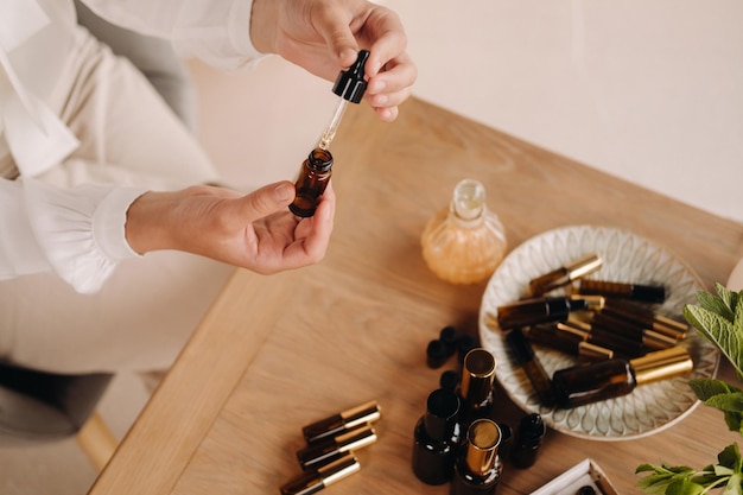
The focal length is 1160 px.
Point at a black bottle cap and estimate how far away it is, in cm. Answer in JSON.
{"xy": [353, 80], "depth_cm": 89.6}
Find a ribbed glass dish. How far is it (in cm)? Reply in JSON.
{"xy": [615, 268], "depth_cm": 103.3}
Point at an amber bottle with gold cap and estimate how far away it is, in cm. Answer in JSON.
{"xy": [617, 376], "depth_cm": 93.2}
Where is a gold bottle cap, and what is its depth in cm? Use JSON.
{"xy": [661, 365], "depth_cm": 94.6}
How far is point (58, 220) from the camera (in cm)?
101.2
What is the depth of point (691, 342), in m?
0.985
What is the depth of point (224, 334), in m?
1.027
